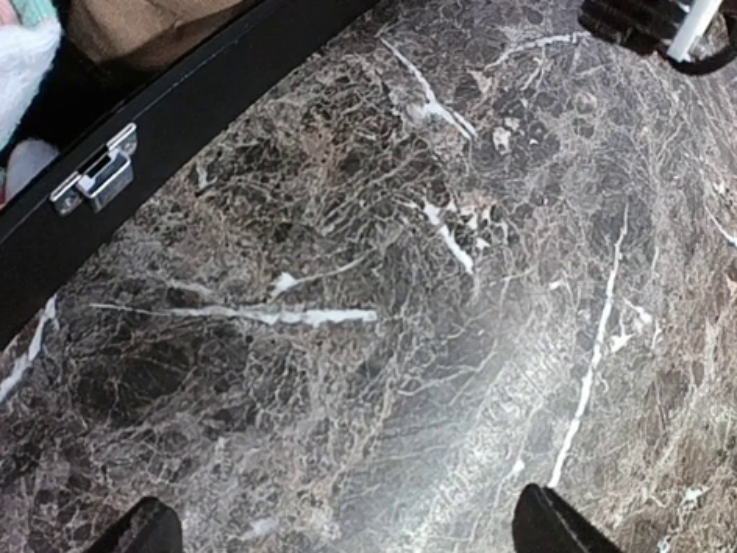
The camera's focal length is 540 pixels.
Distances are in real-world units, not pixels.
**Question:** From pixel (189, 52), how far is pixel (121, 474)?
**Answer:** I'd say 15.0 cm.

**Question:** Now find how far pixel (672, 299) is from pixel (336, 186).
**Answer:** Around 22.7 cm, point to point.

**Question:** From the camera, how far is pixel (242, 317)?
**Answer:** 20.7 cm, roughly.

**Question:** Give me the range from the camera to pixel (121, 474).
**Answer:** That's 17.7 cm.

**Question:** What depth does the camera see pixel (189, 52) at?
**Answer:** It's about 14.2 cm away.

**Question:** the depth at pixel (589, 391)?
**Answer:** I'd say 26.4 cm.

**Question:** How far is pixel (328, 122) to pixel (242, 317)?
**Answer:** Straight line: 9.8 cm.

